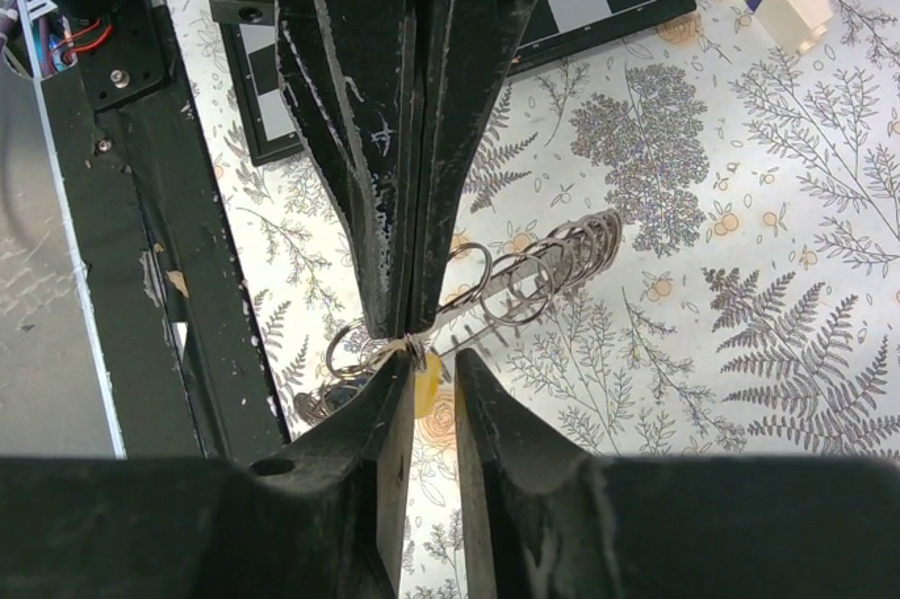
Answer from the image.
Quick one: lateral offset from the jaws to the chessboard at pixel [599, 4] (meters)? Return JSON. Count right as positive.
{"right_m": 0.109}

How far must I push the gripper forward so the fingertips line up with the chessboard at pixel [599, 4] (meters)? Return JSON.
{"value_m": 0.305}

